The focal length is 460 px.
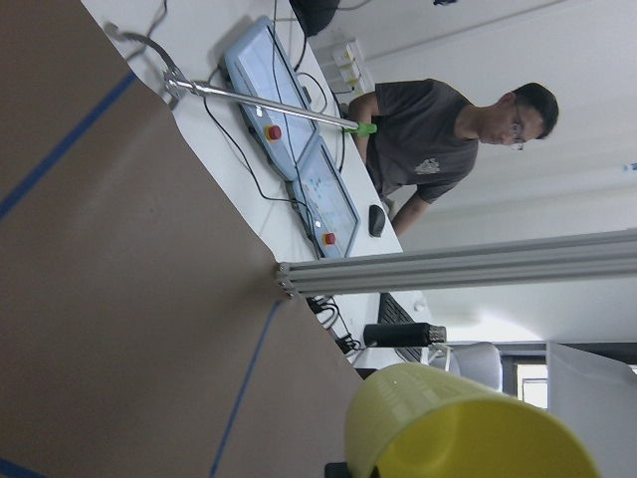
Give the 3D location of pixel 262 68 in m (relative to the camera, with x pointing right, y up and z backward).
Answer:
(-0.114, 0.348, -0.928)

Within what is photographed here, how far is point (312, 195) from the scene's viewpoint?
1.06 meters

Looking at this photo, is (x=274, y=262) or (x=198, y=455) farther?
(x=274, y=262)

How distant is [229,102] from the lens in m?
0.87

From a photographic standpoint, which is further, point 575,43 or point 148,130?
point 575,43

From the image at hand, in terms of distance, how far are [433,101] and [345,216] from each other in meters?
0.69

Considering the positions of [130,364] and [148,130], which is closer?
[130,364]

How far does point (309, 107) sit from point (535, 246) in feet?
2.23

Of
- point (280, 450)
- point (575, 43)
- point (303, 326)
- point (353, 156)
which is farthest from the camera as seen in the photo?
point (575, 43)

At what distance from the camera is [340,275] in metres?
0.70

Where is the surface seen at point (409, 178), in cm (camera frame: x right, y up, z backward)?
(36.7, 25.5, -187.7)

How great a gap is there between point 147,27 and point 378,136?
118.4 cm

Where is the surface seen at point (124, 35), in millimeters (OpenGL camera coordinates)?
(-274, 291, -651)

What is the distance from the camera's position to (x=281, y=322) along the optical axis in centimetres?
75.8

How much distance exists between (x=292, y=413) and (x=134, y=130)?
19.74 inches

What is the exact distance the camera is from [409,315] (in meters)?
1.73

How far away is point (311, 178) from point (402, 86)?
801 mm

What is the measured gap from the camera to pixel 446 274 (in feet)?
2.13

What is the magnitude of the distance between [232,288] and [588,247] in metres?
0.46

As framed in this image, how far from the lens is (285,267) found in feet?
2.46

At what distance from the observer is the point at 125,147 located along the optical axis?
51.5 centimetres

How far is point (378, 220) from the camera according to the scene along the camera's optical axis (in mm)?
1453

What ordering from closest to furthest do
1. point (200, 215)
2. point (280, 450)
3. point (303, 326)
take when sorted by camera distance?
1. point (200, 215)
2. point (280, 450)
3. point (303, 326)
